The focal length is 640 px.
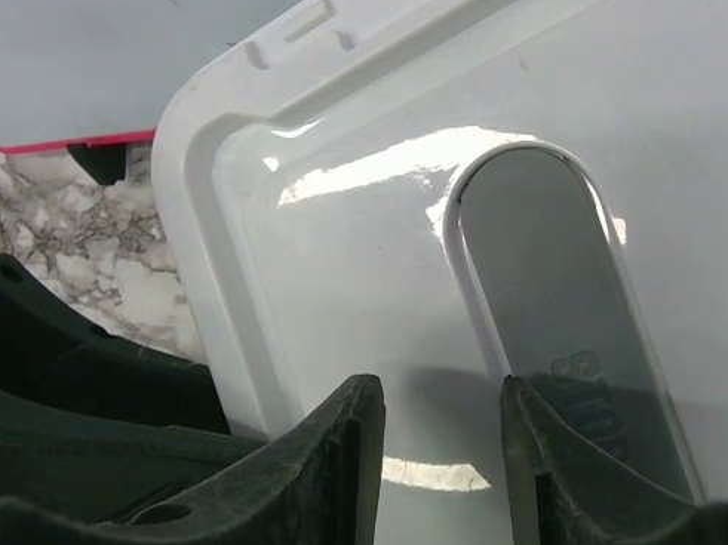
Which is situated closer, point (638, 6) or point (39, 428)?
point (638, 6)

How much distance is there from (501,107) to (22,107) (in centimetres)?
36.2

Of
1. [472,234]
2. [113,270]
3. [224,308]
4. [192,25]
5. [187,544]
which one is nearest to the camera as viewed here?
[187,544]

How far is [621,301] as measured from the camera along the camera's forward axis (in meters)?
0.130

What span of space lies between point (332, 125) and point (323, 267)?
0.120 ft

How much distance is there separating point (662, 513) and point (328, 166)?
12.5 cm

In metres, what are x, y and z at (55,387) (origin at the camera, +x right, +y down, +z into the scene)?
(-0.091, 0.035, 0.205)

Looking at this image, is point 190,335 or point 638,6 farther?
point 190,335

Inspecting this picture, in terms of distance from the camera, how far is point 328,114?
0.557 feet

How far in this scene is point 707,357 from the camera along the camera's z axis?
0.394 feet

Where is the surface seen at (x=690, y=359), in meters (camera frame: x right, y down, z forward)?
(0.066, 0.018, 0.122)

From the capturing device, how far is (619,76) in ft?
0.421

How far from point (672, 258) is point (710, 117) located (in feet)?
0.094

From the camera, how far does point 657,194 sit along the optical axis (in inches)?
4.92

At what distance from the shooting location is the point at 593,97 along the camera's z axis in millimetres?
132

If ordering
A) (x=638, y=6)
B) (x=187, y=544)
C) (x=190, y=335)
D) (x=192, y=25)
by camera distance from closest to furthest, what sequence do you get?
(x=187, y=544) < (x=638, y=6) < (x=192, y=25) < (x=190, y=335)

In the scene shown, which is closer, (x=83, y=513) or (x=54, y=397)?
(x=83, y=513)

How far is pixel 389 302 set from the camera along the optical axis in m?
0.162

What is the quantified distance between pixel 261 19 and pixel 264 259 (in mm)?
149

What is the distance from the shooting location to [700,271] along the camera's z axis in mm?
121

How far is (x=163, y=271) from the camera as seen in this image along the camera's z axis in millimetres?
428

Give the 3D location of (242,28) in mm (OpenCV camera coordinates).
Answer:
(-52, -106, 298)

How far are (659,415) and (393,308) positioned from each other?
6.8 cm
